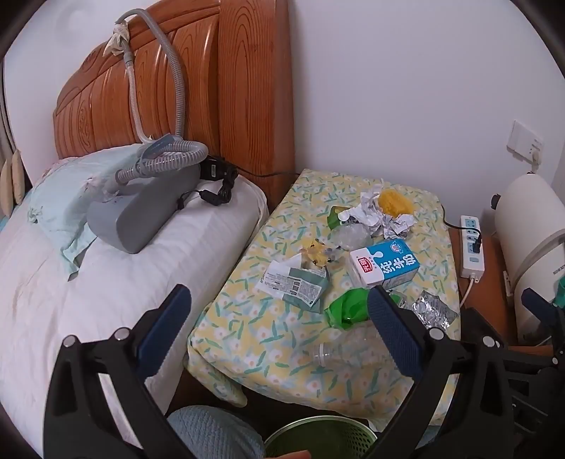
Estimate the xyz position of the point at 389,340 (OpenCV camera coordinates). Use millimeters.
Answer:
(49, 50, 79)

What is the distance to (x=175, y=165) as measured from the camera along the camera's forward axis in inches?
10.72

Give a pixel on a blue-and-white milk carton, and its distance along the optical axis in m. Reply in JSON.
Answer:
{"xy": [387, 262], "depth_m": 0.294}

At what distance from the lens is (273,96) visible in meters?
0.38

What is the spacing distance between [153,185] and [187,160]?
0.352 feet

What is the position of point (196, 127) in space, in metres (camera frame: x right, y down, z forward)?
(-0.190, -0.238, 0.440)

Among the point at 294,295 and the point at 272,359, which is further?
the point at 294,295

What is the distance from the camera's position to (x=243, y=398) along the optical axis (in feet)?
1.03

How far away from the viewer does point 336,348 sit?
0.25 m

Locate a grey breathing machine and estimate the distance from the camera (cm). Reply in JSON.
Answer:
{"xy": [141, 212], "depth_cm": 31.6}

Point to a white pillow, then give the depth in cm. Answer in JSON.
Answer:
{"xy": [106, 282], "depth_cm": 26.8}

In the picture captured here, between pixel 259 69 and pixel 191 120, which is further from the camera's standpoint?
pixel 191 120

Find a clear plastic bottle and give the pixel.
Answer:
[350,348]

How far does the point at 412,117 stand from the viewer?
416 millimetres

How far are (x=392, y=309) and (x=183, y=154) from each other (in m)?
0.30

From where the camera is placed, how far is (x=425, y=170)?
0.48 m

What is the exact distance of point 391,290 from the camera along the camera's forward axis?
0.30 metres

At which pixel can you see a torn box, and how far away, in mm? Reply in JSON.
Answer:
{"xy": [297, 286], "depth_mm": 297}

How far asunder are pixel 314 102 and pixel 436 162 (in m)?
0.37

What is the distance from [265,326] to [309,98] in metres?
0.53

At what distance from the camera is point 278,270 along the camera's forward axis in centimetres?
29.8

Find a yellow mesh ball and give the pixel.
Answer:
(394, 202)

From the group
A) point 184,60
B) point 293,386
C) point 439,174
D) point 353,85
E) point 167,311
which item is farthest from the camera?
point 439,174
